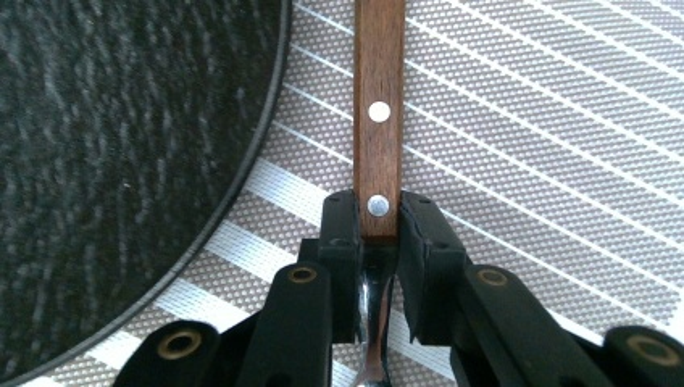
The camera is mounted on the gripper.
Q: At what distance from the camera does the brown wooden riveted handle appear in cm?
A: 8.8
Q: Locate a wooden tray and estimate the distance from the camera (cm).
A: No wooden tray in this image.
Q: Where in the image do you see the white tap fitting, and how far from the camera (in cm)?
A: Not in frame.
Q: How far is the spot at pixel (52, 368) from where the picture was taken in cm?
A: 8.6
